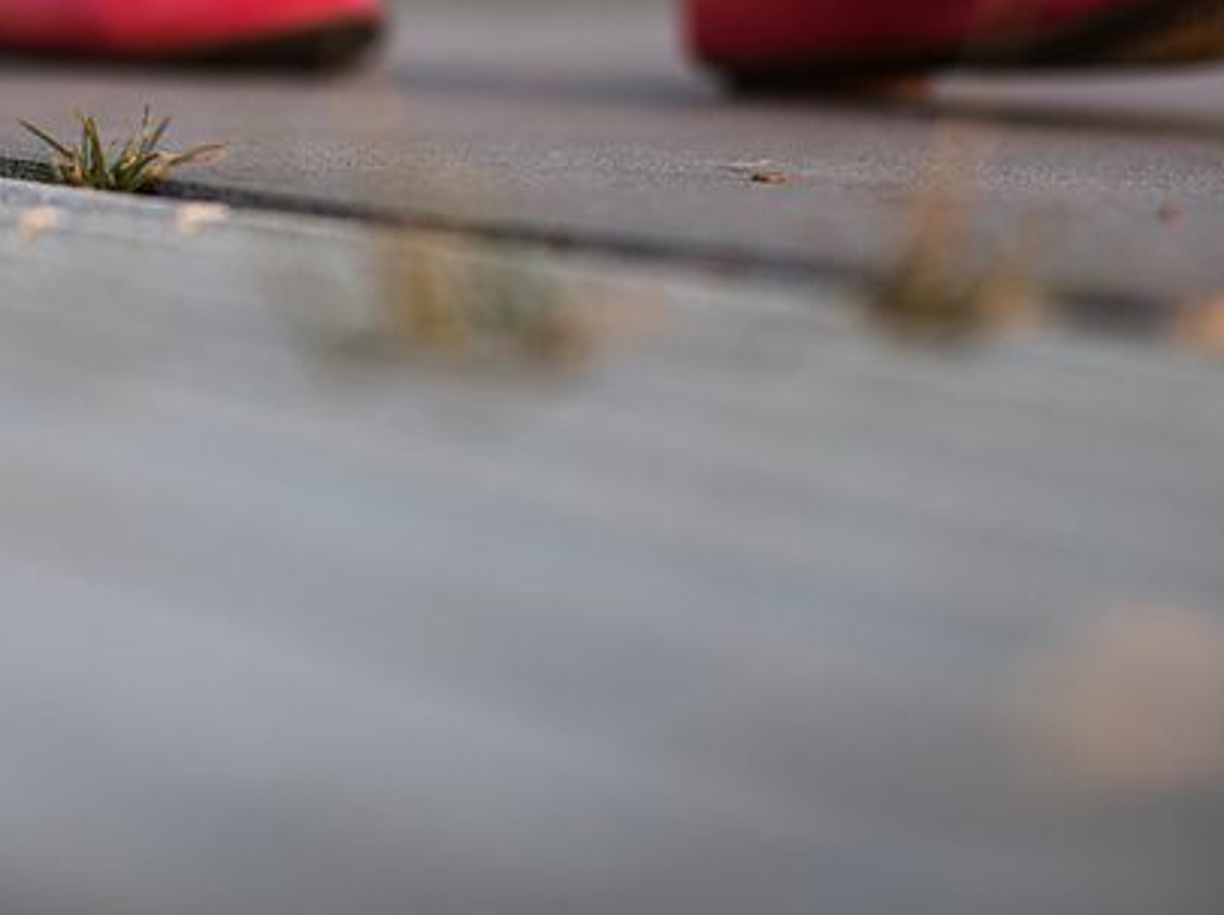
Actual length of the small weed sprout near (122, 161), please.
A: 2.1 cm
B: 8.5 cm
C: 4.3 cm
D: 1.1 cm
C
How far back from the lens is the shoe sole near (1180, 7)?
A: 121.0 cm
B: 57.6 cm
C: 27.5 cm
A
What's the distance to the small weed sprout near (122, 161) from the camera position?
A: 102.0 cm
B: 146.9 cm
A
